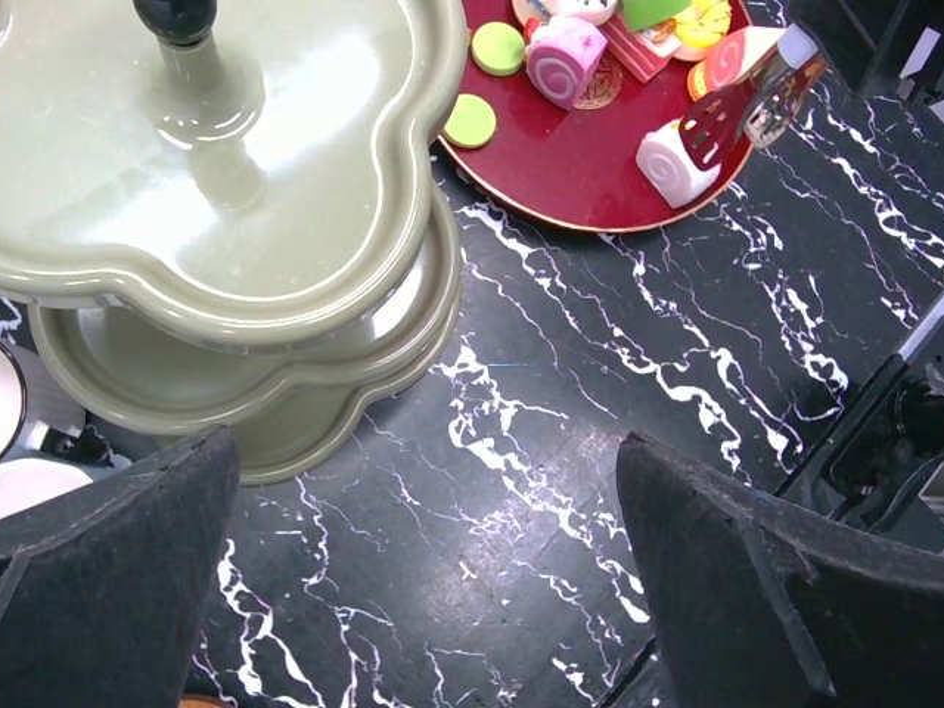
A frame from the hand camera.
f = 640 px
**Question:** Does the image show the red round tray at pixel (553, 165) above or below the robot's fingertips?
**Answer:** Above.

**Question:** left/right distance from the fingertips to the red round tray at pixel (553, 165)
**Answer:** Right: 9.7 centimeters.

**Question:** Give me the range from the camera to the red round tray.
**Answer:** 51.1 centimeters.

